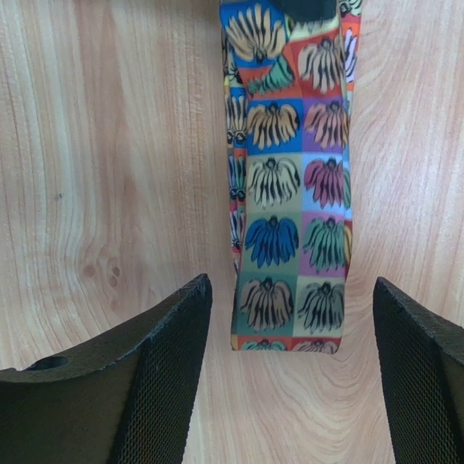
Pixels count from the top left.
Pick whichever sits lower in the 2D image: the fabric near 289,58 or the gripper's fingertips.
the gripper's fingertips
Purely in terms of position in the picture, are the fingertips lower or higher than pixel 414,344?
higher
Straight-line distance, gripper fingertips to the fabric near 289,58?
77 millimeters
